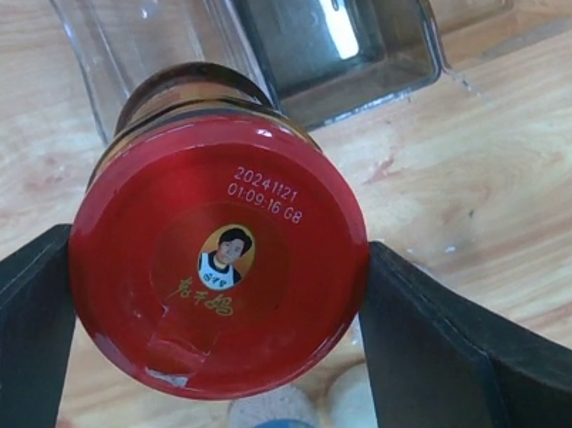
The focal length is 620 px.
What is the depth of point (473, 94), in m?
0.362
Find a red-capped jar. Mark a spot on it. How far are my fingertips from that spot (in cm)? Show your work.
Where the fingertips would meet: pixel (218, 242), depth ≈ 14.9 cm
Red-capped jar: pixel (221, 250), depth ≈ 12.9 cm
Forward = object depth − fingertip depth = 12.9 − 14.9 = -2.0 cm
Right of the fingertips ≈ 0.1 cm
Down from the fingertips ≈ -0.1 cm
Distance = √(forward² + right² + down²) = √((-2.0)² + 0.1² + (-0.1)²) = 2.0 cm
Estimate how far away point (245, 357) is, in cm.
13.5
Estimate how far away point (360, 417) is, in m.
0.392
